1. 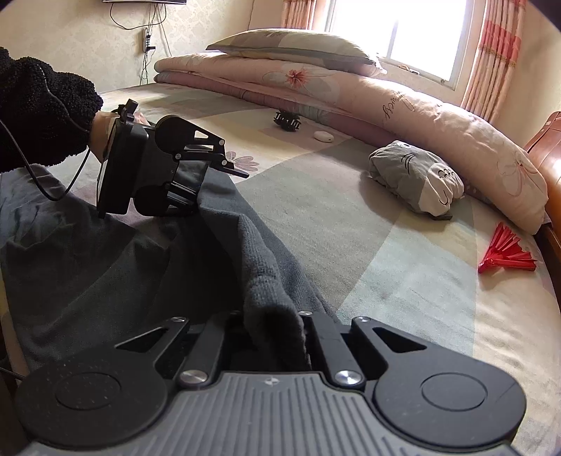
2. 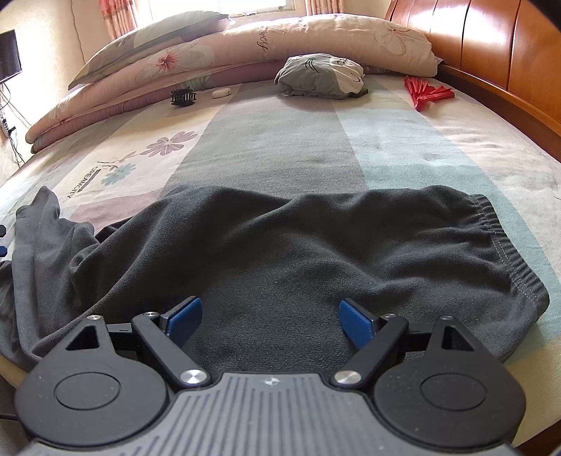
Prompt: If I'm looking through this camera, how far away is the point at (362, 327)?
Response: Approx. 4.2 inches

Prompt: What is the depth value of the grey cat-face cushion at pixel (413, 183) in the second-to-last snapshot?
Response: Approx. 16.6 inches

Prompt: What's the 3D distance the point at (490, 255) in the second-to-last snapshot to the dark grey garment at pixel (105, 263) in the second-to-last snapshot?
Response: Approx. 24.4 inches

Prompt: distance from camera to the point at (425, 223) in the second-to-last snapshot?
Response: Approx. 16.6 inches

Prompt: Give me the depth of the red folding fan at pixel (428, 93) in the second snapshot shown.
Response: Approx. 18.4 inches

